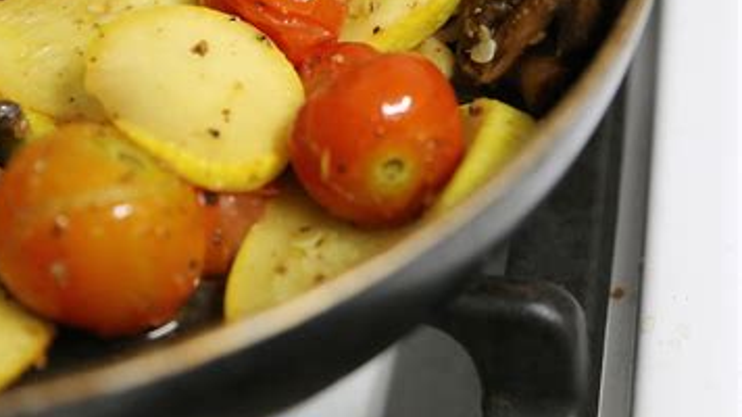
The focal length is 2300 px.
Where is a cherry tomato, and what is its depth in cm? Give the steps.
Location: (96, 232)
Endpoints: (3, 174), (190, 292)
Apparent size = sqrt((190 - 3)^2 + (292 - 174)^2) = 221 px
Physical size ≈ 3.0 cm
Distance = focal length * physical size / apparent size = 2300 * 3.0 / 221 = 31.2 cm
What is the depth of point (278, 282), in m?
0.320
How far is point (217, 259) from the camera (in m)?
0.331
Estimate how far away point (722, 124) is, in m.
0.362
